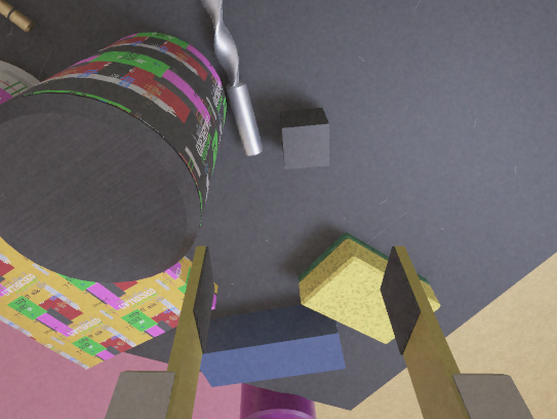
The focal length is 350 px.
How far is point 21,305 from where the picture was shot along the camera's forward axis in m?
0.260

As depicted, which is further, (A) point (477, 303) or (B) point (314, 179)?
(A) point (477, 303)

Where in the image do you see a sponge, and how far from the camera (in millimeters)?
(352,287), 255 millimeters

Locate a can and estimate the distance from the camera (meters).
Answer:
(104,160), 0.099 meters

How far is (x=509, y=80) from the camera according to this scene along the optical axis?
20.2 cm

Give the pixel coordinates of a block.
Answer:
(305,138)

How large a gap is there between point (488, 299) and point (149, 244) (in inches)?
12.00

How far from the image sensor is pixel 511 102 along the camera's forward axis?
0.209 metres

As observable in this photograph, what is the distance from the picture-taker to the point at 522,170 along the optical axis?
23.7 centimetres

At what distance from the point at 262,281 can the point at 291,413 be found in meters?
0.186

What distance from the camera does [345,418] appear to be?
219.7cm

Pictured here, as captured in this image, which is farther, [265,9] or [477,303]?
[477,303]

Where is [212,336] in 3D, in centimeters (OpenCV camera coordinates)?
(-5.7, 10.9, 30.1)

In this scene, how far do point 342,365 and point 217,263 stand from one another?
139 mm

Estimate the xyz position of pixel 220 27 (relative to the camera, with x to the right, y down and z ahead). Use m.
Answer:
(-0.029, -0.090, 0.168)

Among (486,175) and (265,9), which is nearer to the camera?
(265,9)

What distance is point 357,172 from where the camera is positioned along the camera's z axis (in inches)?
9.15

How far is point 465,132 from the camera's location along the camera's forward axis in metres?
0.219

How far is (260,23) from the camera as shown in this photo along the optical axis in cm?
17.8

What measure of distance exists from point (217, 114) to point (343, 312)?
0.596 ft
